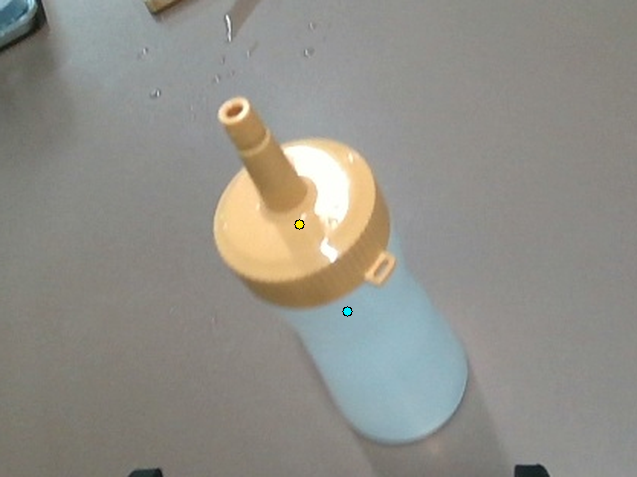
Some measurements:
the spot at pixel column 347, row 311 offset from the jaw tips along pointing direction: 29 millimeters.
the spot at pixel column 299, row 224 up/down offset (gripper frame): 69 millimeters up.
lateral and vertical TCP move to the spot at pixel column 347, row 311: 0 millimeters right / 40 millimeters up.
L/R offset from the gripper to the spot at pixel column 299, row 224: 12 millimeters left.
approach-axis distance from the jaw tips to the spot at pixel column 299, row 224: 16 millimeters.
